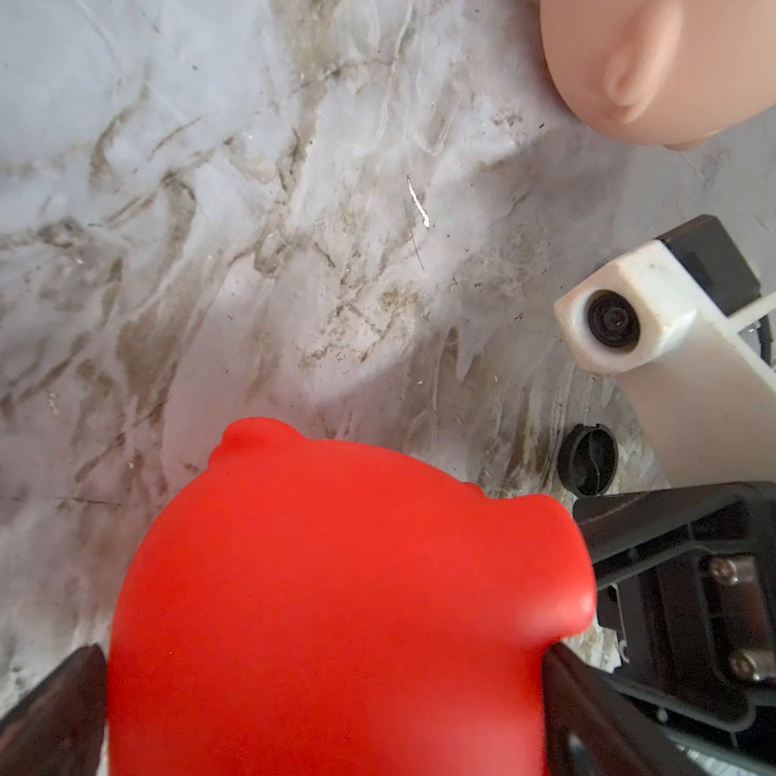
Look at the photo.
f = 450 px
To line the gripper up with the peach piggy bank seen at (664, 66), it needs to move 0.105 m right.
The arm brings its fingertips to the red piggy bank seen at (348, 603) by translating the gripper 0.004 m right, 0.023 m up and 0.004 m back.
Projected onto the approach axis, the distance from the fingertips to the peach piggy bank seen at (664, 66) comes to 0.107 m.
Aligning the fingers with the peach piggy bank seen at (664, 66), as seen in the wrist camera, takes a vertical move of 0.114 m up.
